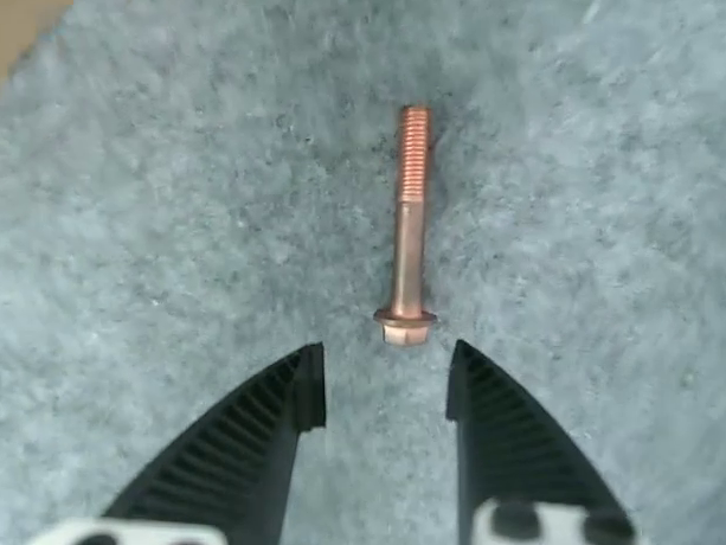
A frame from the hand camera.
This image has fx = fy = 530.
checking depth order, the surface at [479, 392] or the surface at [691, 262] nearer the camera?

The surface at [479, 392]

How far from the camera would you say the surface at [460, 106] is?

0.172 meters

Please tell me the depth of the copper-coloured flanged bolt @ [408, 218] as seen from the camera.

0.170 meters

